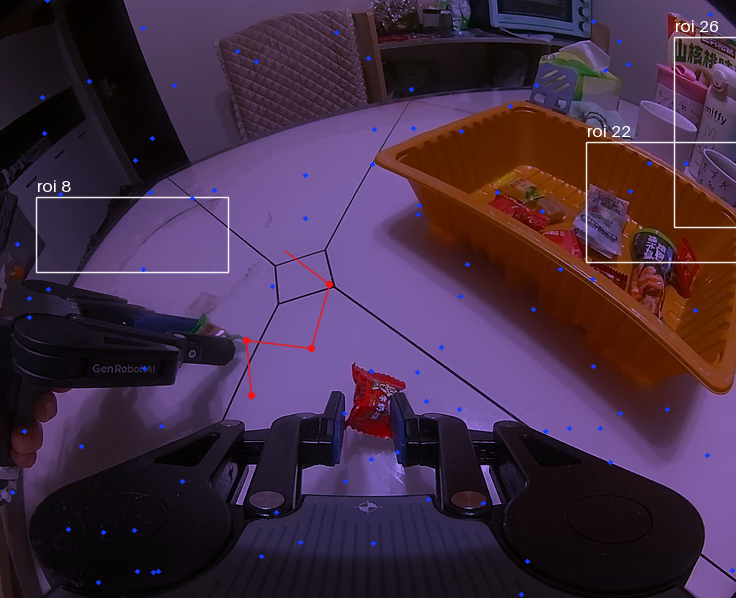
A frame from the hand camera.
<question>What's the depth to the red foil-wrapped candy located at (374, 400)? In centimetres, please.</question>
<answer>About 14.4 cm</answer>
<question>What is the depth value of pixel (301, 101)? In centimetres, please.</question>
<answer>About 93.4 cm</answer>
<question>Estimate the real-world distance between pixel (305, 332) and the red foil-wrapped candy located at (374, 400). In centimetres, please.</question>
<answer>About 10.9 cm</answer>
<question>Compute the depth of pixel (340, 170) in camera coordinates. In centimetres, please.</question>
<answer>About 37.0 cm</answer>
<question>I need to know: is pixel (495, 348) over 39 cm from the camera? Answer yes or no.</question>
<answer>No</answer>
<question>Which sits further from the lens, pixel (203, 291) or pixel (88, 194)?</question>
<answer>Pixel (88, 194)</answer>
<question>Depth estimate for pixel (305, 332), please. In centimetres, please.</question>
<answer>About 23.9 cm</answer>
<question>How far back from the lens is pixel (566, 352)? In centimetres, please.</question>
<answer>About 19.4 cm</answer>
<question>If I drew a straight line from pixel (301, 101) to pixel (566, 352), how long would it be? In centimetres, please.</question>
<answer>About 108.3 cm</answer>
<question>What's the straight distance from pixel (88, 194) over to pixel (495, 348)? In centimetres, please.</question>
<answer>About 290.5 cm</answer>
